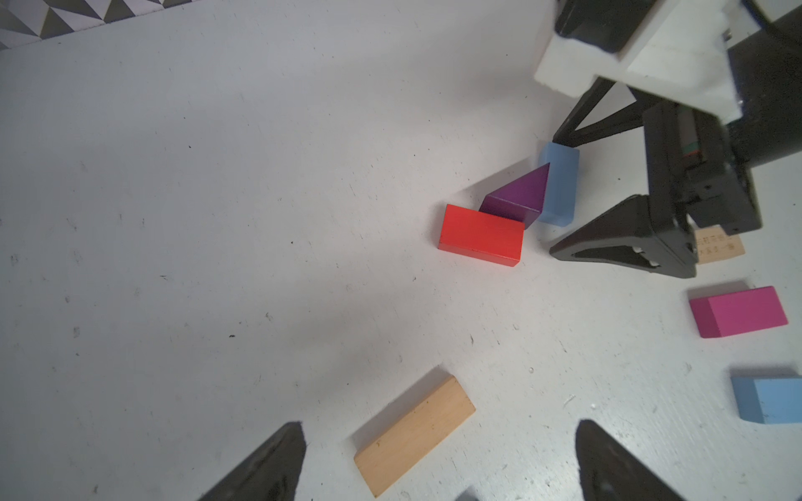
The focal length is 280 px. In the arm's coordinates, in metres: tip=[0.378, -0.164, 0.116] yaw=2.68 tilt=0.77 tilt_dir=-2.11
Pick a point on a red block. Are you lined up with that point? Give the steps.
Red block: at (480, 235)
Going straight down, the gripper lands at: (407, 389)
Gap right in the image ≈ 0.052 m
Gap up in the image ≈ 0.096 m
Image right, in the arm's axes = (cos(yaw), sin(yaw)) = (cos(2.68), sin(2.68)) = (-0.895, 0.445)
Image up, in the arm's axes = (-sin(yaw), cos(yaw)) = (-0.445, -0.895)
Move = gap right × image right + gap up × image up = 0.052 × (-0.895, 0.445) + 0.096 × (-0.445, -0.895) = (-0.089, -0.063) m
New position = tip + move = (0.378, -0.164) + (-0.089, -0.063) = (0.289, -0.227) m
Distance to move = √((-0.089)² + (-0.063)²) = 0.109 m
Lined up (within 0.02 m)? 0.109 ≥ 0.02, so no
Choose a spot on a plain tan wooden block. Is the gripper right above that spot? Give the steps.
Plain tan wooden block: at (385, 460)
Going straight down, the gripper lands at: (407, 389)
Gap right in the image ≈ -0.013 m
Gap up in the image ≈ -0.036 m
Image right, in the arm's axes = (cos(yaw), sin(yaw)) = (cos(2.68), sin(2.68)) = (-0.895, 0.445)
Image up, in the arm's axes = (-sin(yaw), cos(yaw)) = (-0.445, -0.895)
Move = gap right × image right + gap up × image up = -0.013 × (-0.895, 0.445) + (-0.036) × (-0.445, -0.895) = (0.028, 0.026) m
New position = tip + move = (0.378, -0.164) + (0.028, 0.026) = (0.406, -0.138) m
Distance to move = √(0.028² + 0.026²) = 0.038 m
Lined up (within 0.02 m)? 0.038 ≥ 0.02, so no
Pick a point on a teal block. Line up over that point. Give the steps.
Teal block: at (558, 155)
Going straight down, the gripper lands at: (407, 389)
Gap right in the image ≈ 0.116 m
Gap up in the image ≈ 0.159 m
Image right, in the arm's axes = (cos(yaw), sin(yaw)) = (cos(2.68), sin(2.68)) = (-0.895, 0.445)
Image up, in the arm's axes = (-sin(yaw), cos(yaw)) = (-0.445, -0.895)
Move = gap right × image right + gap up × image up = 0.116 × (-0.895, 0.445) + 0.159 × (-0.445, -0.895) = (-0.175, -0.091) m
New position = tip + move = (0.378, -0.164) + (-0.175, -0.091) = (0.203, -0.255) m
Distance to move = √((-0.175)² + (-0.091)²) = 0.197 m
Lined up before moving (within 0.02 m)? 0.197 ≥ 0.02, so no
